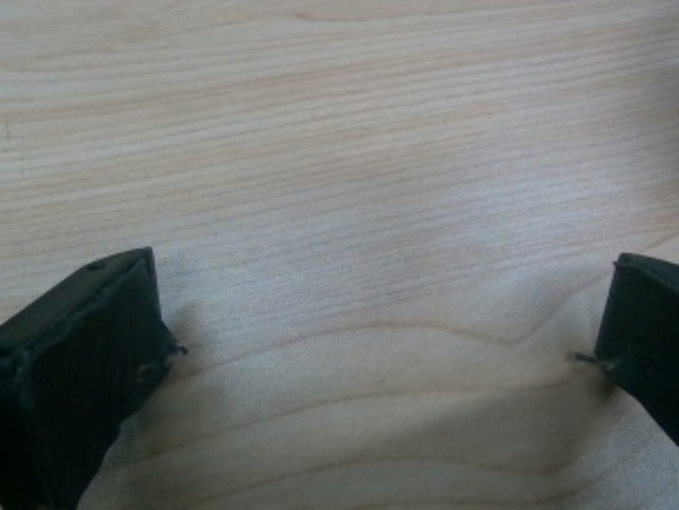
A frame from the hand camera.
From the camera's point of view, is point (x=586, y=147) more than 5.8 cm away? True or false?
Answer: True.
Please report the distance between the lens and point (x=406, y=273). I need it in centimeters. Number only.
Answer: 10.5
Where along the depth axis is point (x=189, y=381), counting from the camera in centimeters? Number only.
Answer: 9.4
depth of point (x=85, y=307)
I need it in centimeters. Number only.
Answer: 6.6
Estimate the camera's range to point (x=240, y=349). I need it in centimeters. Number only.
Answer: 9.7
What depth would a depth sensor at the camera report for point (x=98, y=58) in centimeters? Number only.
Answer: 13.1
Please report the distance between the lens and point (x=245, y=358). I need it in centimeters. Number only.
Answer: 9.6
